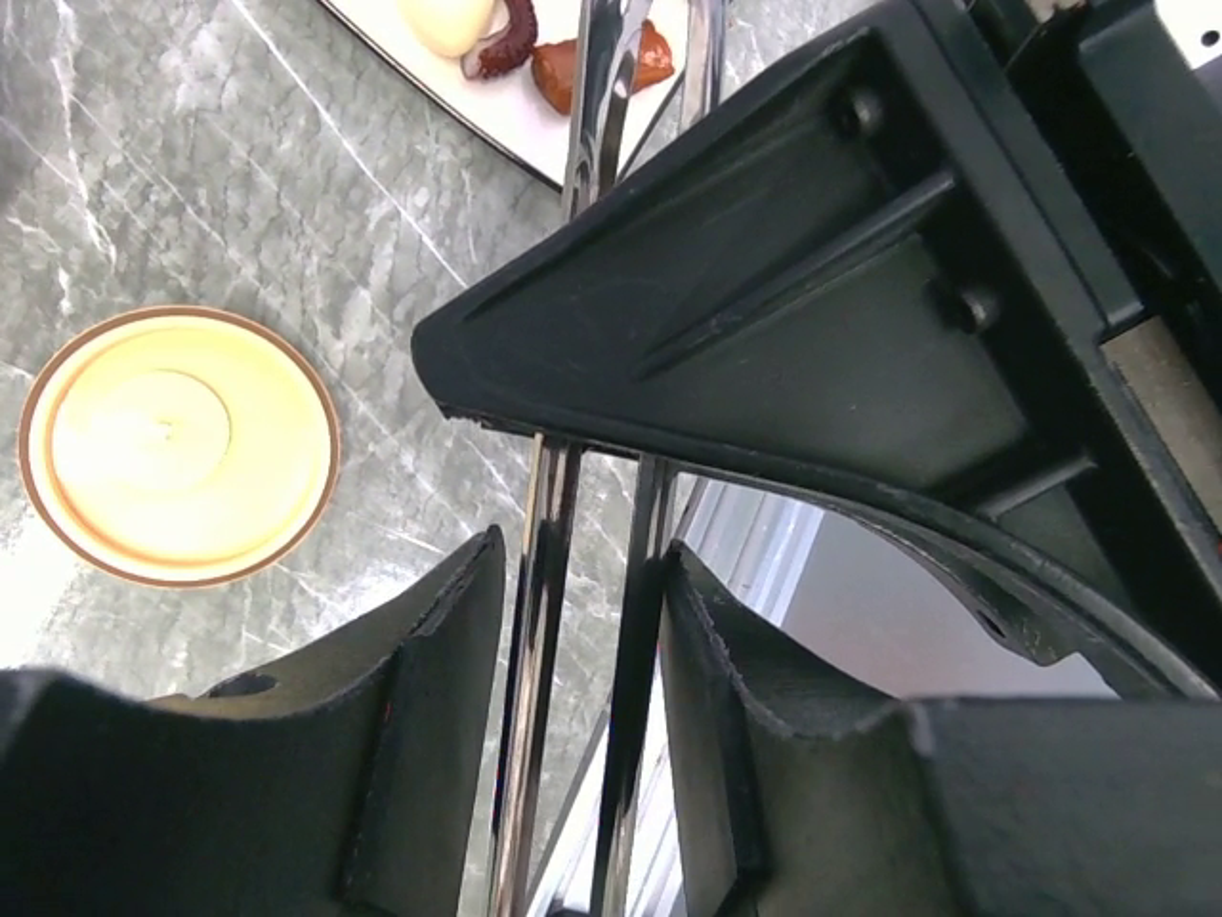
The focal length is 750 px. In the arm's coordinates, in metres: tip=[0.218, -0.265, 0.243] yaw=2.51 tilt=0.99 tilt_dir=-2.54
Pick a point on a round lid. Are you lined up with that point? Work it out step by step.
Round lid: at (180, 430)
Spot straight below the gripper: (381, 508)
Offset right in the picture: about -0.083 m
Offset up in the picture: about 0.032 m
Picture right, in the arm's axes = (cos(yaw), sin(yaw)) = (cos(2.51), sin(2.51)) = (-0.807, 0.590)
Picture up, in the arm's axes = (-sin(yaw), cos(yaw)) = (-0.590, -0.807)
Move = offset right * picture right + offset up * picture up = -0.083 * (-0.807, 0.590) + 0.032 * (-0.590, -0.807) = (0.048, -0.075) m
Target = tip + move = (0.218, -0.265) + (0.048, -0.075) = (0.266, -0.340) m
Distance to move = sqrt(0.048^2 + (-0.075)^2) = 0.089 m
Lined up (within 0.02 m)? 0.089 >= 0.02, so no
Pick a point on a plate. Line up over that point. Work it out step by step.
Plate: at (503, 109)
Spot straight below the gripper: (381, 508)
Offset right in the picture: about 0.050 m
Offset up in the picture: about 0.194 m
Picture right, in the arm's axes = (cos(yaw), sin(yaw)) = (cos(2.51), sin(2.51)) = (-0.807, 0.590)
Picture up, in the arm's axes = (-sin(yaw), cos(yaw)) = (-0.590, -0.807)
Move = offset right * picture right + offset up * picture up = 0.050 * (-0.807, 0.590) + 0.194 * (-0.590, -0.807) = (-0.155, -0.127) m
Target = tip + move = (0.218, -0.265) + (-0.155, -0.127) = (0.063, -0.392) m
Distance to move = sqrt((-0.155)^2 + (-0.127)^2) = 0.200 m
Lined up already (within 0.02 m)? 0.200 >= 0.02, so no
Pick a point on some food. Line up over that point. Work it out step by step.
Food: at (554, 62)
Spot straight below the gripper: (381, 508)
Offset right in the picture: about 0.073 m
Offset up in the picture: about 0.221 m
Picture right, in the arm's axes = (cos(yaw), sin(yaw)) = (cos(2.51), sin(2.51)) = (-0.807, 0.590)
Picture up, in the arm's axes = (-sin(yaw), cos(yaw)) = (-0.590, -0.807)
Move = offset right * picture right + offset up * picture up = 0.073 * (-0.807, 0.590) + 0.221 * (-0.590, -0.807) = (-0.189, -0.135) m
Target = tip + move = (0.218, -0.265) + (-0.189, -0.135) = (0.029, -0.400) m
Distance to move = sqrt((-0.189)^2 + (-0.135)^2) = 0.232 m
Lined up already (within 0.02 m)? 0.232 >= 0.02, so no
